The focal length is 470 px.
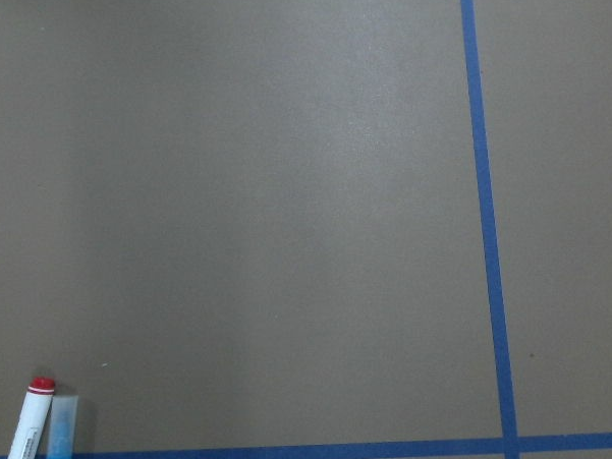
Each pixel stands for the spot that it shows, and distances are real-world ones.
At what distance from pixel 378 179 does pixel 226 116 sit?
12.3 centimetres

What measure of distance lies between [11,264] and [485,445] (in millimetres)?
346

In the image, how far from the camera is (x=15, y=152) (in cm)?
34.1

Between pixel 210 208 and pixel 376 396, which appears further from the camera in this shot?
pixel 210 208

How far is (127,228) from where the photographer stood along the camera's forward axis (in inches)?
13.10

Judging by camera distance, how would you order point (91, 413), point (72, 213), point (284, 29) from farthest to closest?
point (284, 29)
point (72, 213)
point (91, 413)

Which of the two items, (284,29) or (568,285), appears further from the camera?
(284,29)

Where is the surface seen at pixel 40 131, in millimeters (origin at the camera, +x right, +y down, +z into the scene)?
(-197, -73, 345)

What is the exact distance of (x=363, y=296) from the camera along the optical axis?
0.329 m

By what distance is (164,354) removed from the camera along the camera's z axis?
31.6 cm

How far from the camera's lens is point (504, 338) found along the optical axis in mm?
327

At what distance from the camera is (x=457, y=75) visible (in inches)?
14.40

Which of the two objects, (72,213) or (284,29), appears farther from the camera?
(284,29)

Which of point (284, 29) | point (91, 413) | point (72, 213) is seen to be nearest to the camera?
point (91, 413)

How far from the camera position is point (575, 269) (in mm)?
338

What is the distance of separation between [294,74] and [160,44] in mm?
107

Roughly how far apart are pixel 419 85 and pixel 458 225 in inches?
4.42

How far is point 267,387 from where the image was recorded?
1.031 ft

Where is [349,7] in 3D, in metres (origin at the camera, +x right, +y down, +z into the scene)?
(0.035, -0.177, 0.374)

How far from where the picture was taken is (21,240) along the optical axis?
1.076 ft

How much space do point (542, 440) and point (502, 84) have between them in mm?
257

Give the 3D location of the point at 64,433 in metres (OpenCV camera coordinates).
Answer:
(-0.152, 0.129, 0.293)

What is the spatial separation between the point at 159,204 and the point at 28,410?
15.6 centimetres
